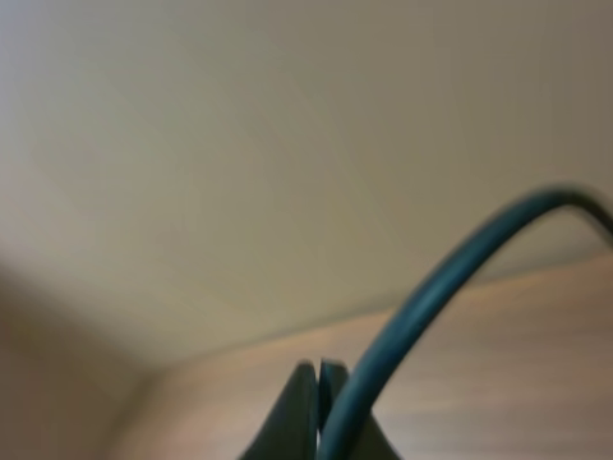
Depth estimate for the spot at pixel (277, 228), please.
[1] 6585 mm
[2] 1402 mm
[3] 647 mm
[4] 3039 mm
[3] 647 mm
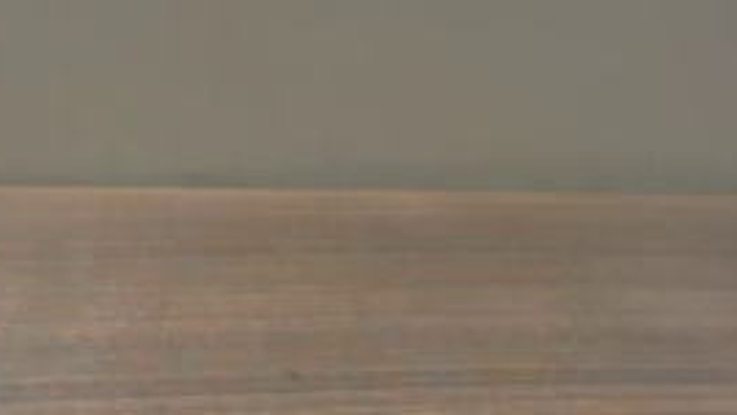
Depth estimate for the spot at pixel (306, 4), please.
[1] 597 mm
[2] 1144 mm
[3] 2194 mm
[1] 597 mm
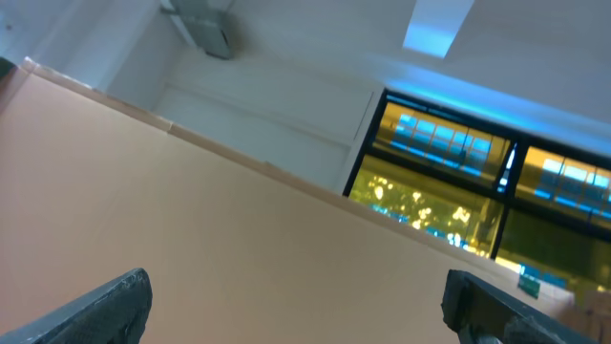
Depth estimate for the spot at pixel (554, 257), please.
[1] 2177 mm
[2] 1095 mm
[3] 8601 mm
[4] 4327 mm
[1] 2177 mm
